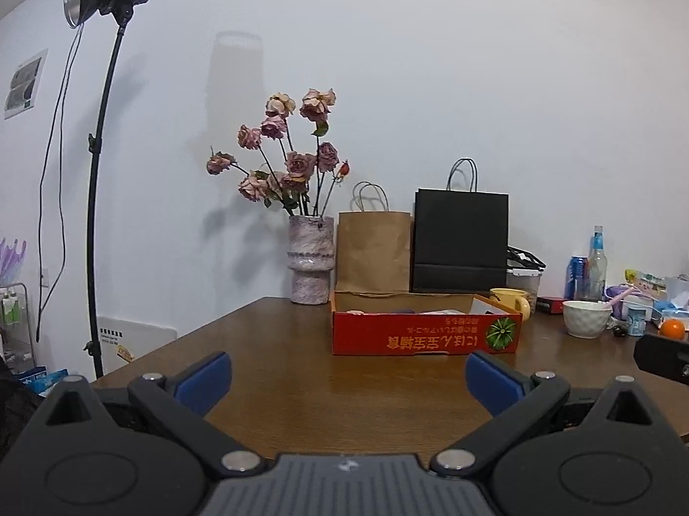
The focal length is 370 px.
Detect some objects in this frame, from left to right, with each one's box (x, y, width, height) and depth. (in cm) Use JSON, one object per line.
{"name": "pink artificial flower", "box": [207, 152, 30, 23], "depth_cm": 92.8}
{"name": "pink artificial flower", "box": [238, 125, 23, 25], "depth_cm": 89.4}
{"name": "pink artificial flower", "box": [239, 173, 31, 29], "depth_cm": 87.1}
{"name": "pink artificial flower", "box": [260, 115, 27, 25], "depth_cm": 82.4}
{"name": "pink artificial flower", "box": [266, 93, 30, 25], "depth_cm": 84.8}
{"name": "pink artificial flower", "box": [286, 151, 30, 30], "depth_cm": 86.3}
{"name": "marble vase", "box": [287, 215, 48, 90], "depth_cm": 96.4}
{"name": "pink artificial flower", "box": [300, 88, 36, 34], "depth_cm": 74.3}
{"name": "pink artificial flower", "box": [317, 142, 22, 30], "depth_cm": 87.7}
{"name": "red cardboard box", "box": [330, 291, 192, 64], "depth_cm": 56.6}
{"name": "brown paper bag", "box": [336, 182, 76, 110], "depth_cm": 100.2}
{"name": "black paper bag", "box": [410, 160, 99, 133], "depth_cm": 92.9}
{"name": "yellow mug", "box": [490, 288, 41, 33], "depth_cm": 77.9}
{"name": "white bowl", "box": [563, 300, 49, 39], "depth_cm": 64.9}
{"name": "blue can", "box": [564, 256, 24, 44], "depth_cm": 94.3}
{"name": "clear glass bottle", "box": [588, 226, 19, 75], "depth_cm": 93.3}

